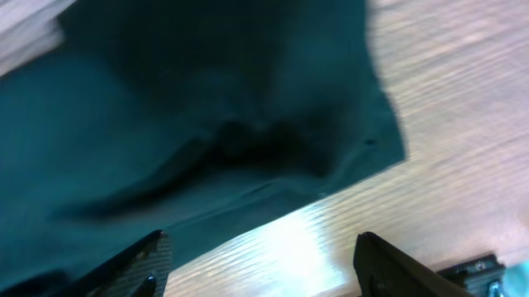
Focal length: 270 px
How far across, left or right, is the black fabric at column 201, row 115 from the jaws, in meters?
0.037 meters to the left, approximately.
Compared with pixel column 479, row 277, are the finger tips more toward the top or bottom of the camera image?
The finger tips are nearer the top of the camera image than pixel column 479, row 277.
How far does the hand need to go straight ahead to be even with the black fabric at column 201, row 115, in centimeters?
Around 8.2 centimeters to go.
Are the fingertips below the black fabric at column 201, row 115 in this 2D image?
Yes.
